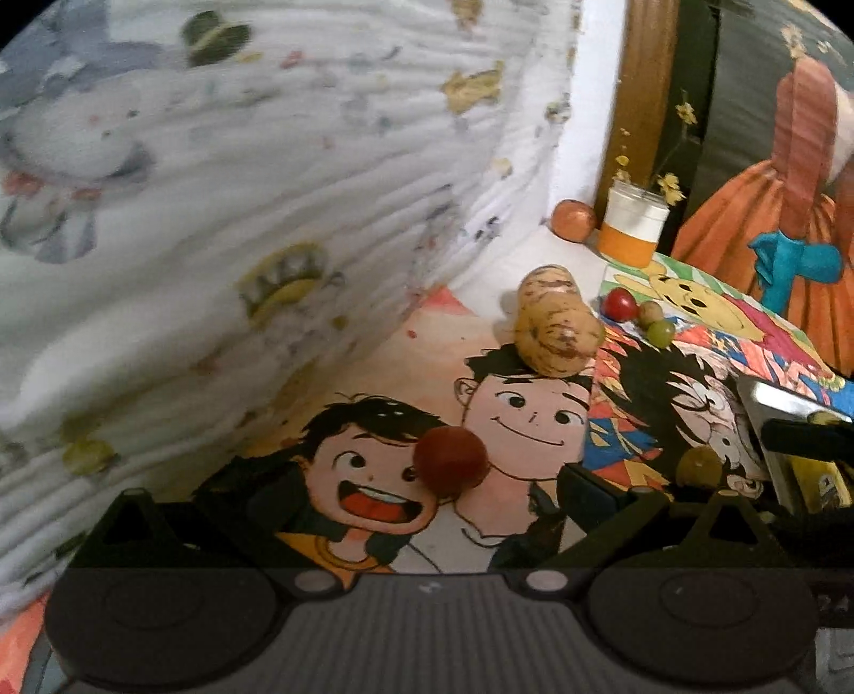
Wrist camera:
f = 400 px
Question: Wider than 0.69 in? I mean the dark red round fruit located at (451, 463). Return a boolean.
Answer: True

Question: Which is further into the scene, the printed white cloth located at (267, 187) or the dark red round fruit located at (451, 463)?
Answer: The dark red round fruit

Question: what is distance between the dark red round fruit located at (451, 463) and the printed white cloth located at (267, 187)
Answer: About 12.2 cm

